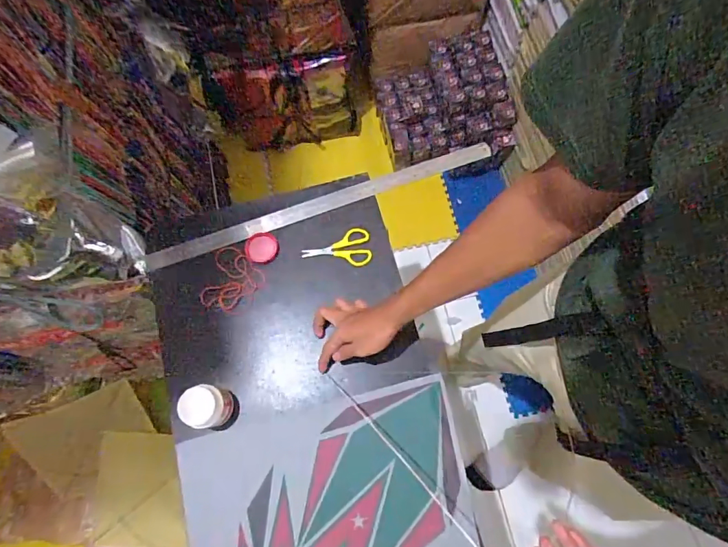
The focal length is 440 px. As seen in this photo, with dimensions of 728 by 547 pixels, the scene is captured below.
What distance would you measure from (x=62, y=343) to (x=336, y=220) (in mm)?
610

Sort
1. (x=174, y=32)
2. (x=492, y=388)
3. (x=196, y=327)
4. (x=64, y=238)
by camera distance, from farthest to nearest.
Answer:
(x=492, y=388)
(x=174, y=32)
(x=196, y=327)
(x=64, y=238)

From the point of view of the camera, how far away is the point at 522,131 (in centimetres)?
133.3

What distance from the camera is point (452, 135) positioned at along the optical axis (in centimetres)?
145.2

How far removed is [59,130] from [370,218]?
1.634 feet

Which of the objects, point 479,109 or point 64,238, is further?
point 479,109

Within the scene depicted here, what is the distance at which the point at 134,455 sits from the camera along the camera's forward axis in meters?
1.314

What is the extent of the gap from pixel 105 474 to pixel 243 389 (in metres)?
0.937

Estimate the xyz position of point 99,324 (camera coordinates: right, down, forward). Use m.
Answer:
(-0.478, 0.093, 0.797)

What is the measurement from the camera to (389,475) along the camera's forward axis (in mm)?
639

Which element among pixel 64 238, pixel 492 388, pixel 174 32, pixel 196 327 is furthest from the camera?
pixel 492 388

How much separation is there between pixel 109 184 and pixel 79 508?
1.084 meters

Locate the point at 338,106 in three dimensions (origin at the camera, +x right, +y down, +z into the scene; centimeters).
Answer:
(-8.3, -55.3, 145.3)

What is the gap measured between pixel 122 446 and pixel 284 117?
113.5cm

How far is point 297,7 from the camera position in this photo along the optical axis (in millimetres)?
1140

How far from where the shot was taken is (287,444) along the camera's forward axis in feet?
2.149

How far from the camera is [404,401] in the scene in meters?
0.670

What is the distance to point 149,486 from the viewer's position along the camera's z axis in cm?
129.0

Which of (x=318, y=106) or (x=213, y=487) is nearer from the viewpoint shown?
(x=213, y=487)

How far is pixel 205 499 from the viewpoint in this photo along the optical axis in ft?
2.046

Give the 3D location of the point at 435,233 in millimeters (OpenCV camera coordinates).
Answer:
(262, -147, 1605)

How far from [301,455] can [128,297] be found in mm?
414

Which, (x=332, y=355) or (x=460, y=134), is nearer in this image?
(x=332, y=355)
